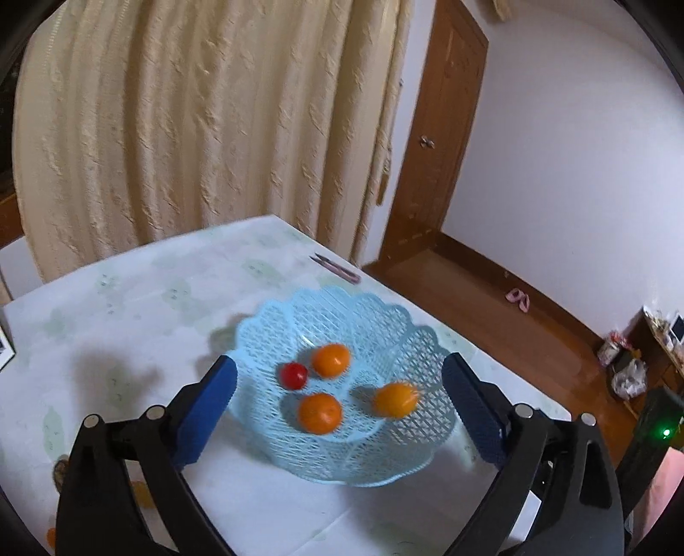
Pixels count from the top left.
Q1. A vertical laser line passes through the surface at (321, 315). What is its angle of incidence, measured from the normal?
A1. 52°.

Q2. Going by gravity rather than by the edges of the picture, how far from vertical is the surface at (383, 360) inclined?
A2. 54°.

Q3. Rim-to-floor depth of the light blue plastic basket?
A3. 1.9 inches.

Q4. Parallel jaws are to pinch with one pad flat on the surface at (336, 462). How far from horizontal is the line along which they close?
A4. 44°.

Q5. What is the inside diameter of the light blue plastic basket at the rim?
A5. 8.0 inches.

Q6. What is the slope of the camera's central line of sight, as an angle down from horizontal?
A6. 34°.

